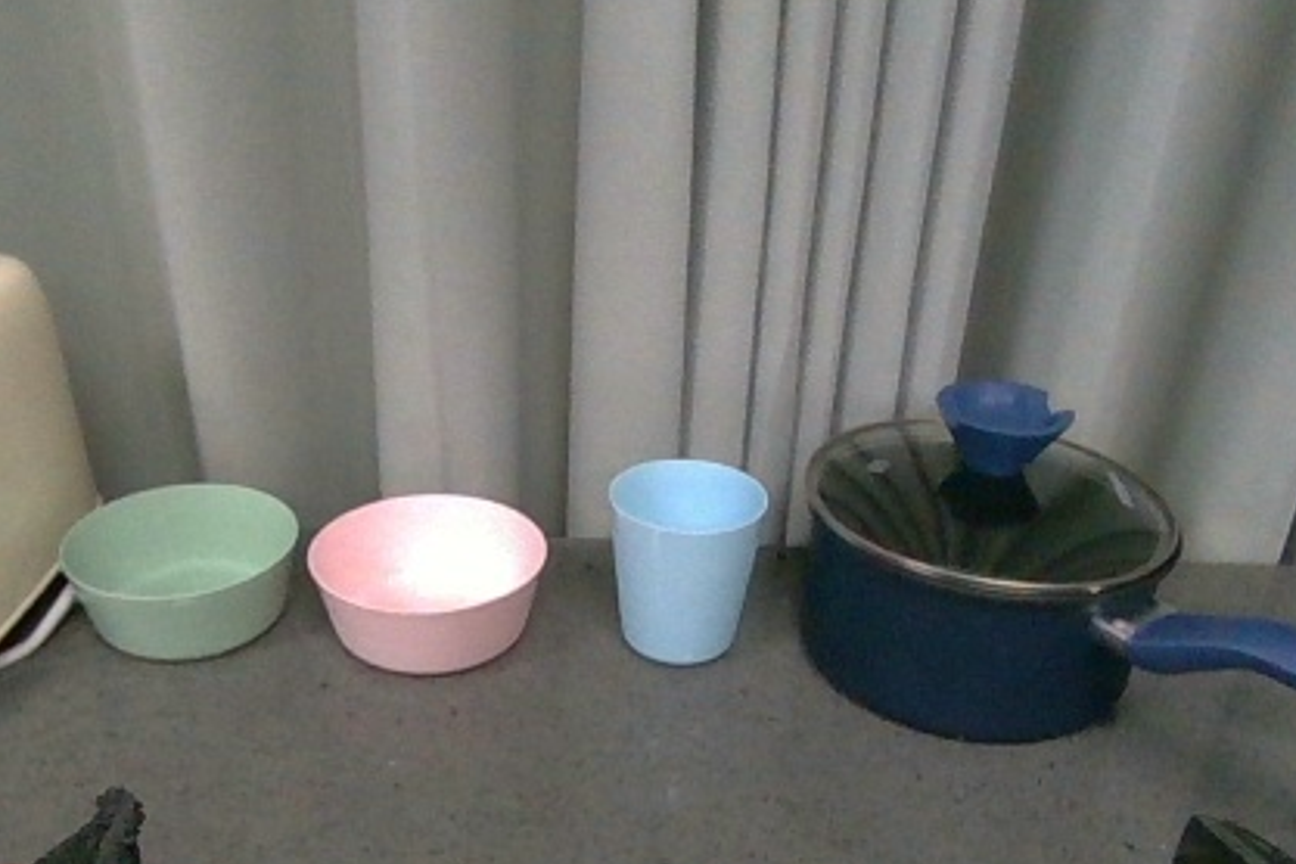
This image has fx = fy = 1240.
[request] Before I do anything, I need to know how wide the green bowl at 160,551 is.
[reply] The true width of the green bowl at 160,551 is 11.1 cm.
